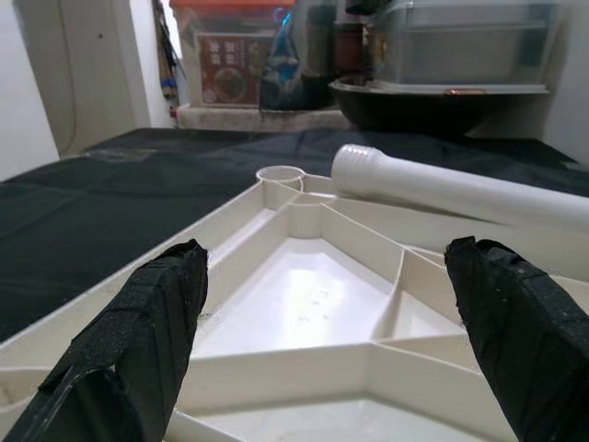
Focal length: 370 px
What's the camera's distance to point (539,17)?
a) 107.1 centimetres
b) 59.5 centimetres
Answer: b
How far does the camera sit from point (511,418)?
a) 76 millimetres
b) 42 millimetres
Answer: a
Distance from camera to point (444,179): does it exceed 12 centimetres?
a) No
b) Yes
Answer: b
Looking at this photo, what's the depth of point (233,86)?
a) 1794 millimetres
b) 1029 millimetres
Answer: b
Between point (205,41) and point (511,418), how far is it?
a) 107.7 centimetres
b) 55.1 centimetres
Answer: a
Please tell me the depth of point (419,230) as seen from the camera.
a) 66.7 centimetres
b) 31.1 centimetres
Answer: b
